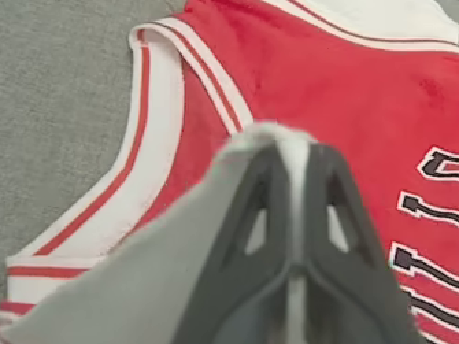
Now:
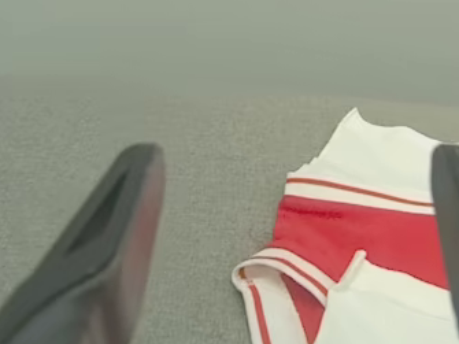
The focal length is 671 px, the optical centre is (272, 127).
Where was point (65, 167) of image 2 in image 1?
out of view
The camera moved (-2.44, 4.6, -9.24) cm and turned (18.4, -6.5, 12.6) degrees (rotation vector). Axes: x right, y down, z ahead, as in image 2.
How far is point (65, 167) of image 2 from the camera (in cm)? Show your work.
Match in image 1: out of view, so can't triangulate
Depth ≈ 40.9 cm
